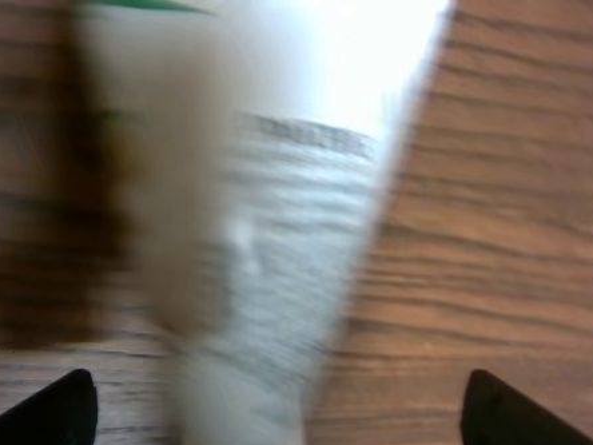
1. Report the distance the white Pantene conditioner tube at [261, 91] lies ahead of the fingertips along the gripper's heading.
44 millimetres
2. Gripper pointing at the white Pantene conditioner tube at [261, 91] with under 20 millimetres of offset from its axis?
nope
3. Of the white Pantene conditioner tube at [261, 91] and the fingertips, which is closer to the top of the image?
the white Pantene conditioner tube at [261, 91]
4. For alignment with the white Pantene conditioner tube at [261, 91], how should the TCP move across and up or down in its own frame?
left 2 millimetres, then up 58 millimetres
